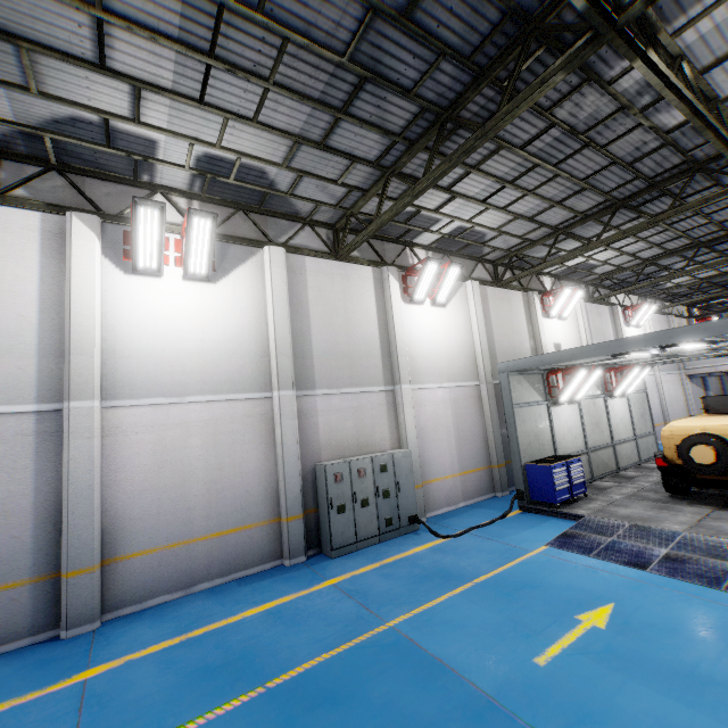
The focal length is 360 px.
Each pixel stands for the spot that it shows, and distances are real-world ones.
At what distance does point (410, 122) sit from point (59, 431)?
9.20m

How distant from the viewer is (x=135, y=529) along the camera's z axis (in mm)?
7297

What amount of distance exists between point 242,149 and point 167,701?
9421mm

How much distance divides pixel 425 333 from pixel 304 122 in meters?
7.28

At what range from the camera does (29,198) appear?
23.9ft

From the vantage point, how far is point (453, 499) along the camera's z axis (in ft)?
39.1

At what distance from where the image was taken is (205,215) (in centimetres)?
790

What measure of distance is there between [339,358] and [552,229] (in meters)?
8.95

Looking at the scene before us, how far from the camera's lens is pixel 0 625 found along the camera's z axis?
6102mm

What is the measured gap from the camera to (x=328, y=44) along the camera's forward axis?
227 inches

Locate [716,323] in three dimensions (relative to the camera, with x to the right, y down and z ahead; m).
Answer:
(7.08, -0.81, 7.32)

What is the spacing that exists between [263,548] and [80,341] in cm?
591

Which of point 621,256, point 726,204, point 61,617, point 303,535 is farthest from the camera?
point 621,256

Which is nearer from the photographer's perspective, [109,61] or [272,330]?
[109,61]

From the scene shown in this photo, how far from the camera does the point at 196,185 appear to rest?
8797 mm

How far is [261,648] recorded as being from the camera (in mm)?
5512

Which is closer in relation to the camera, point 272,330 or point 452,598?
point 452,598

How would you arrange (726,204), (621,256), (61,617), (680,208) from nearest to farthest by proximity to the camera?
(61,617), (680,208), (726,204), (621,256)

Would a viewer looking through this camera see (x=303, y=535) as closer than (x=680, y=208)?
Yes

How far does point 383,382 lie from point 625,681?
8011 mm

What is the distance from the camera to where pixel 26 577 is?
20.9ft

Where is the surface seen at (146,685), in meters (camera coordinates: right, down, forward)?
(-2.97, 4.38, 4.96)

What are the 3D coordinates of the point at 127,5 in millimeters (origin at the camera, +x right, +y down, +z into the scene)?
(-3227, -4907, 4977)
